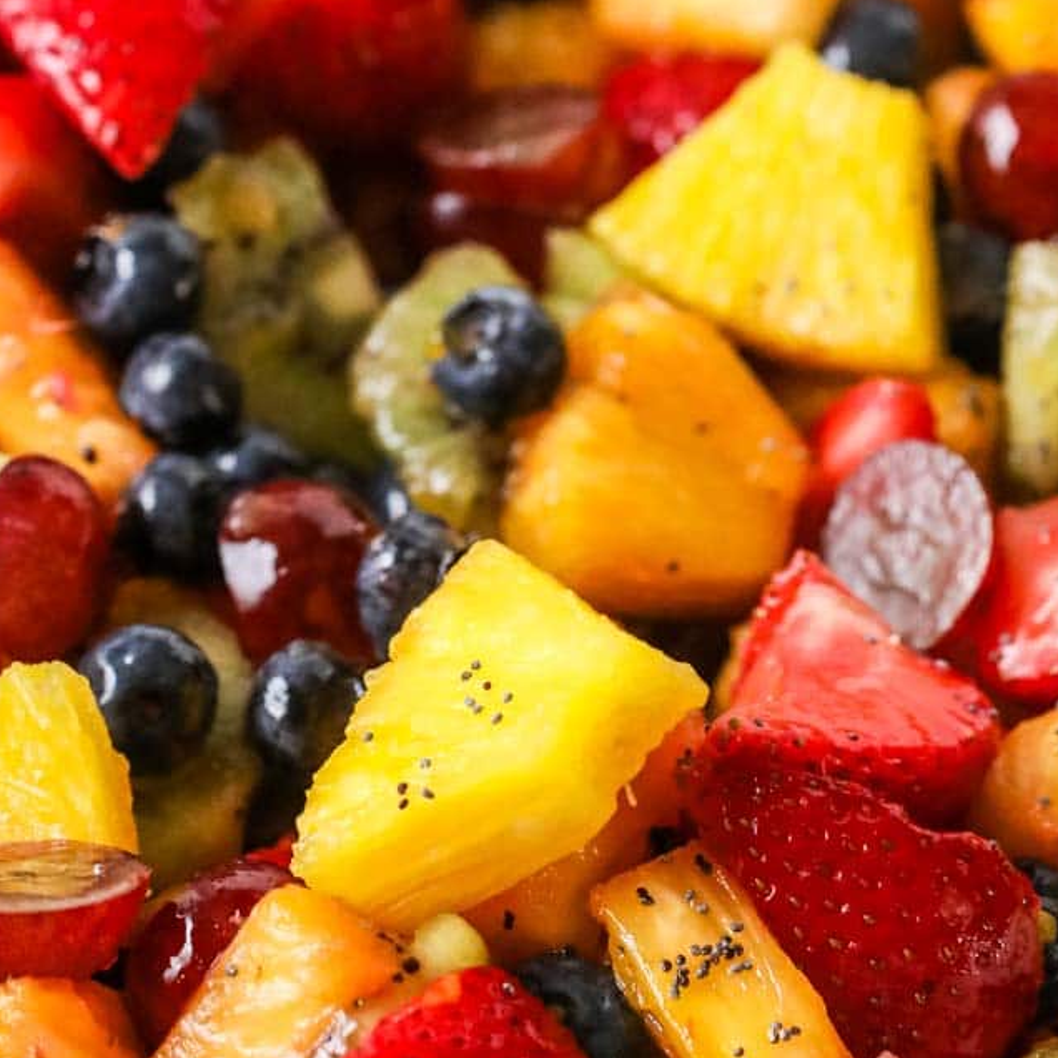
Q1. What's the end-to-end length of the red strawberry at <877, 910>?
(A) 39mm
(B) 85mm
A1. A

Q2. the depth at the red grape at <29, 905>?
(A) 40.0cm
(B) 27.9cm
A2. A

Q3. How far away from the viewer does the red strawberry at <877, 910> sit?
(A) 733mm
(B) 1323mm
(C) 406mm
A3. C

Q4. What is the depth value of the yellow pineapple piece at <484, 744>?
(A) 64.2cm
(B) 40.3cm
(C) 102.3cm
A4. B

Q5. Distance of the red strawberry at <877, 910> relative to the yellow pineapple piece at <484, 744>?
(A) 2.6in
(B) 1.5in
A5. B

